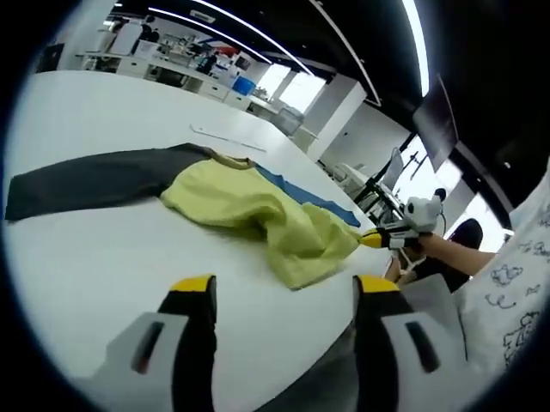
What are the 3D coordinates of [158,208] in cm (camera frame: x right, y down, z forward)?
(-17.2, 0.9, 20.8)

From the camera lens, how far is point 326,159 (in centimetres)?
532.8

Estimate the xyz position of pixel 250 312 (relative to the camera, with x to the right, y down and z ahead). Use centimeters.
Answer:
(-3.8, 12.8, 18.0)

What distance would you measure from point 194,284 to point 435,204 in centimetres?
41.7

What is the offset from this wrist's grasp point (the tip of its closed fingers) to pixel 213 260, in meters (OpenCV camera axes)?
(-0.085, 0.024, 0.083)

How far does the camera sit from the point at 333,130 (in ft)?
14.554

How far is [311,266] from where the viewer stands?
0.947ft

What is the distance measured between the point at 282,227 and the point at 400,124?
550.3 centimetres

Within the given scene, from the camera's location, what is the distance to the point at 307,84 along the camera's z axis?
17.150 ft

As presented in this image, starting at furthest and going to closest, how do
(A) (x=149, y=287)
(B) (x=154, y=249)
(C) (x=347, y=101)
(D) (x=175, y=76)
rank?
1. (C) (x=347, y=101)
2. (D) (x=175, y=76)
3. (B) (x=154, y=249)
4. (A) (x=149, y=287)

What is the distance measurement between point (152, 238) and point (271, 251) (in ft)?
0.554

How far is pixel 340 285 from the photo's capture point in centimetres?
31.0

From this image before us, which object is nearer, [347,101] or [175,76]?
[175,76]

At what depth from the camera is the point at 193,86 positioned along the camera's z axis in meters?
1.942

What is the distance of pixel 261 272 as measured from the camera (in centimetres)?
23.8

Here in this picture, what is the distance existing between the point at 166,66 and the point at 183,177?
2.369m

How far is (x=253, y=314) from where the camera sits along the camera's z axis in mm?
179

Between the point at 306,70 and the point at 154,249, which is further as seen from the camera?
the point at 306,70

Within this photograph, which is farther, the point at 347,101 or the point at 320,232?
the point at 347,101

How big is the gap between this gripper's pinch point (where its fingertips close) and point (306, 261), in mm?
176

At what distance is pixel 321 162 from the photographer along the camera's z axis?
207.84 inches

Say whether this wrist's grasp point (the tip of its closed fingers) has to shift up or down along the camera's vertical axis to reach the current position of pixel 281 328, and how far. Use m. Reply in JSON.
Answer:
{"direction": "down", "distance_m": 0.104}

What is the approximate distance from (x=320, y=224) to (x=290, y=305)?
159 mm

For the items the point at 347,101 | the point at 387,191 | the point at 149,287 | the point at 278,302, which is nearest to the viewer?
the point at 149,287

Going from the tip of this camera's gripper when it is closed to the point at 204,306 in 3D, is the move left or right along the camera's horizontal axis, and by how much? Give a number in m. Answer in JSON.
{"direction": "left", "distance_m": 0.040}

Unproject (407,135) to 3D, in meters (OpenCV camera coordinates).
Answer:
(3.494, -1.860, 3.948)

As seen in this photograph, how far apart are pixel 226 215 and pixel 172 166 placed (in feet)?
0.464
